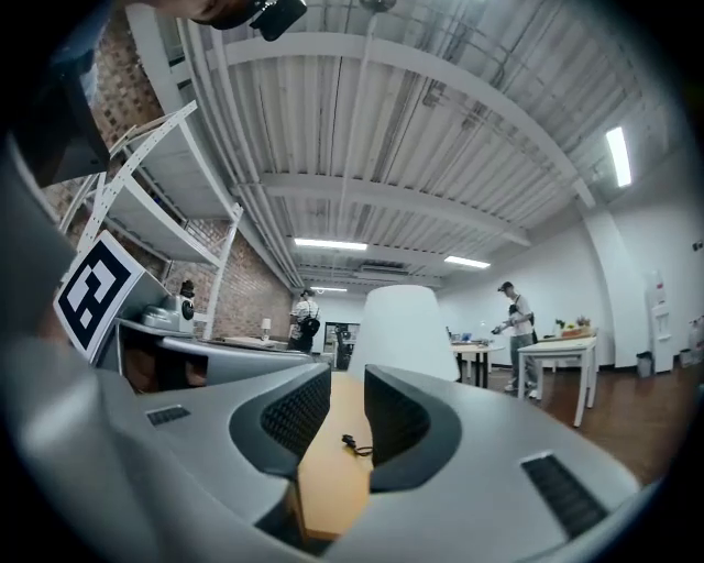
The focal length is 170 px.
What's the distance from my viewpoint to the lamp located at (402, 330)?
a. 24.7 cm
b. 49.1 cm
a
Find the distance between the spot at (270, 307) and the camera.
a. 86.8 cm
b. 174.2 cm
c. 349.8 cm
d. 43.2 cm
c
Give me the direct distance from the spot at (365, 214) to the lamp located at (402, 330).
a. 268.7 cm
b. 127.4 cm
a
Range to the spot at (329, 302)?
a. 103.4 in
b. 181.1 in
b
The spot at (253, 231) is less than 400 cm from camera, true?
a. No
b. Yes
b
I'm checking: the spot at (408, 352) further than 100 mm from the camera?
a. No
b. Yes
b
